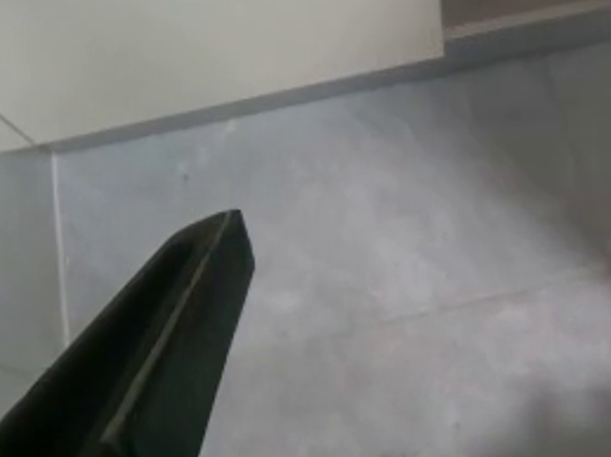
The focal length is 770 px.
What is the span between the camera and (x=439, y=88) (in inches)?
32.16

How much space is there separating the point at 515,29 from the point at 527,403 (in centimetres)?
36.1

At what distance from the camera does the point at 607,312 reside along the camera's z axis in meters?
0.73

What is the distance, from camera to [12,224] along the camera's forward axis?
76.3 centimetres

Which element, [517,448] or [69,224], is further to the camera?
[69,224]

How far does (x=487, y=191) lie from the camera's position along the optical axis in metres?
0.78

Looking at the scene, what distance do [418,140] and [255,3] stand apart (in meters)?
0.26

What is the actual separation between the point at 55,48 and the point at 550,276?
476mm

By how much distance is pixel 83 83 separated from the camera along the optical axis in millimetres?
676

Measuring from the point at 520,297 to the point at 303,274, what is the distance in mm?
218

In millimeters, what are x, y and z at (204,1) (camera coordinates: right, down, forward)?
(-70, -167, 606)

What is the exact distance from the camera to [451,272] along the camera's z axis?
76.7 centimetres

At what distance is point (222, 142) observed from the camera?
83.7 centimetres

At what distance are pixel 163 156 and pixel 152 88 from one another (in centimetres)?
15.7

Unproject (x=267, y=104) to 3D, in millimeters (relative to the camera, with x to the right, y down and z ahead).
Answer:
(-34, -126, 826)

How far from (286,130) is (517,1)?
270mm

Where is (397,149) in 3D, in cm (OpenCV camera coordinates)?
(9.7, -8.2, 80.6)

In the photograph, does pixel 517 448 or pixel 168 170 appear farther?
pixel 168 170

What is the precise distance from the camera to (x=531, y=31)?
0.73 m

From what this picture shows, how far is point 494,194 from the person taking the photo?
0.78 metres
